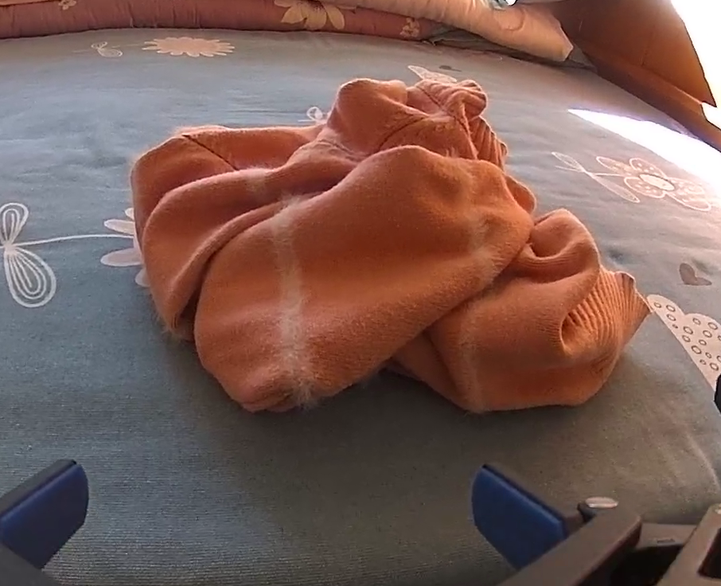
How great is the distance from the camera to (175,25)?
1.013 meters

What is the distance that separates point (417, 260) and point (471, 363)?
59mm

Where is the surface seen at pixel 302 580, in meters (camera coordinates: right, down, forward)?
(-0.022, 0.121, 0.229)

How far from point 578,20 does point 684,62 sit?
1.188 feet

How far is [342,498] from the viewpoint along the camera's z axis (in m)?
0.263

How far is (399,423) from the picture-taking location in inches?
11.94

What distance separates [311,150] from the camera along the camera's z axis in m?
0.335

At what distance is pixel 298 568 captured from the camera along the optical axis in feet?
0.761

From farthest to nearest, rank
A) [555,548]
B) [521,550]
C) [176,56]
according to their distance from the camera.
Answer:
[176,56], [521,550], [555,548]

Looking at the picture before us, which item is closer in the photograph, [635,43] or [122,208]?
[122,208]

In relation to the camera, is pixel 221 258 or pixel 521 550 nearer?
pixel 521 550

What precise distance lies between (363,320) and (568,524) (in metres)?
0.182

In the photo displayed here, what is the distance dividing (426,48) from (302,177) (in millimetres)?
903

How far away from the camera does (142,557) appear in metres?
0.220

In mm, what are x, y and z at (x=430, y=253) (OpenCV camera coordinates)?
(36, -21, 308)

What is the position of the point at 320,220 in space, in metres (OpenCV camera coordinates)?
(-0.020, -0.037, 0.298)

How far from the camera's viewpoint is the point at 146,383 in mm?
297

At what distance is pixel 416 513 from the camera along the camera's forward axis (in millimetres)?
262

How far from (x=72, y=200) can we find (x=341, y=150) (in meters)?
0.240

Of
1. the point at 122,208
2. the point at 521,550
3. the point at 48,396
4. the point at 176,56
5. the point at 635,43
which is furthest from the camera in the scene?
the point at 635,43

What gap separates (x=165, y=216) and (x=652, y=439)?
32.5cm

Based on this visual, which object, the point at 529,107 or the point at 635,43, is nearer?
the point at 529,107

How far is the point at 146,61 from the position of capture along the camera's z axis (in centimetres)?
77.9
